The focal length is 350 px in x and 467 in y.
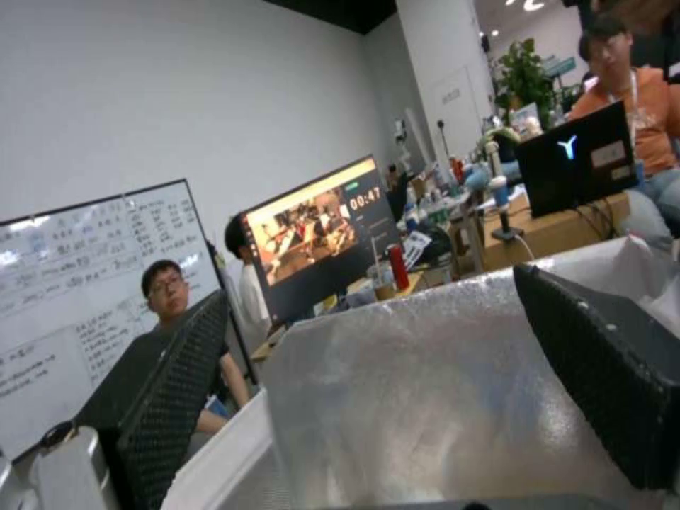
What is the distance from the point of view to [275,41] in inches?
161.59

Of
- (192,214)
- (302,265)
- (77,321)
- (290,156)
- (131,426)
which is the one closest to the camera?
(131,426)

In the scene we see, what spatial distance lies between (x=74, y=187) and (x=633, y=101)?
10.842 ft

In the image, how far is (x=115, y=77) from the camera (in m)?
2.528

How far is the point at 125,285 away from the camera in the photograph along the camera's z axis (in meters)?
2.290

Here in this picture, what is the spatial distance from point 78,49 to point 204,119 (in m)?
0.941

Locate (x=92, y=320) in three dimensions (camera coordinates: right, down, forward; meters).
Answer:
(-1.504, 0.287, 2.095)

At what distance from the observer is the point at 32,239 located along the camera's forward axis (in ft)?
6.367

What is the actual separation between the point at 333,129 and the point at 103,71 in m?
2.786

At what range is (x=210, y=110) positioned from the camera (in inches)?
124.02

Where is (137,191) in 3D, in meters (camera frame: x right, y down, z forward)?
(-1.444, -0.357, 2.463)

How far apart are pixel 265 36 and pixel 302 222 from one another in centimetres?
321.3

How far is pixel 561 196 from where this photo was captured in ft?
4.995

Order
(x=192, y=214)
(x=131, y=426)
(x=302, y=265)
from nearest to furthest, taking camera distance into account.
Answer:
1. (x=131, y=426)
2. (x=302, y=265)
3. (x=192, y=214)

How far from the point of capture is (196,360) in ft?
0.299

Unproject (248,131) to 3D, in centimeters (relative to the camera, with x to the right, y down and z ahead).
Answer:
(-91.0, -95.5, 347.6)

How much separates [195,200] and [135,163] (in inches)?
18.80

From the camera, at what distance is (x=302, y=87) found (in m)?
4.349

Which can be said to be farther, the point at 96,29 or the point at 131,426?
the point at 96,29

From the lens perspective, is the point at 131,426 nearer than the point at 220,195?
Yes

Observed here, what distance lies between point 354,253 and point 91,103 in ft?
6.993

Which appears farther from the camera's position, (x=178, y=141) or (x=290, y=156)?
(x=290, y=156)

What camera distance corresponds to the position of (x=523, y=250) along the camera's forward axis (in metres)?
1.483
